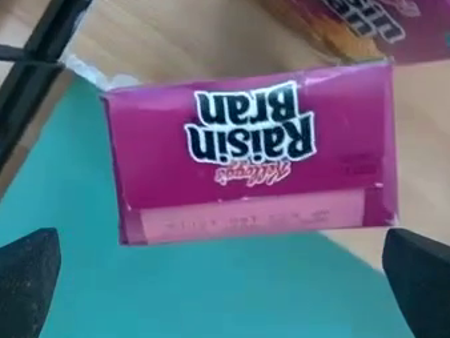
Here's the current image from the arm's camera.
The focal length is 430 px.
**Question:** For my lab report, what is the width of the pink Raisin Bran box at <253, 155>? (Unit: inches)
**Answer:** Around 1.5 in across.

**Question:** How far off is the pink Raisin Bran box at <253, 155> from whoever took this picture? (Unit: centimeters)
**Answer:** About 10.2 cm from the camera.

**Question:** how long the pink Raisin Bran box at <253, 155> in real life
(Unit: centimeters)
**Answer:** Best guess, 6.7 cm.

